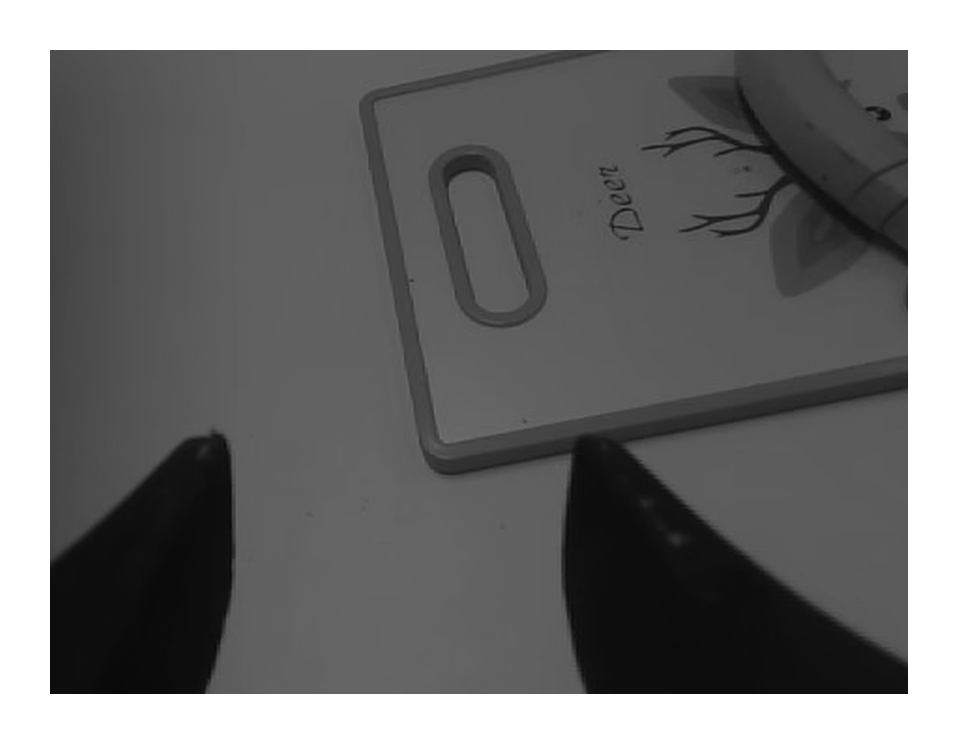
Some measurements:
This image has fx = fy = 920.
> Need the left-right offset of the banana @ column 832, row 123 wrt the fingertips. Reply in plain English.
Maybe 186 mm right.
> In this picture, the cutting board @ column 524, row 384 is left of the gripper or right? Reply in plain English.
Going by the photo, right.
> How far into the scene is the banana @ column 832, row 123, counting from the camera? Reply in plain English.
386 mm.
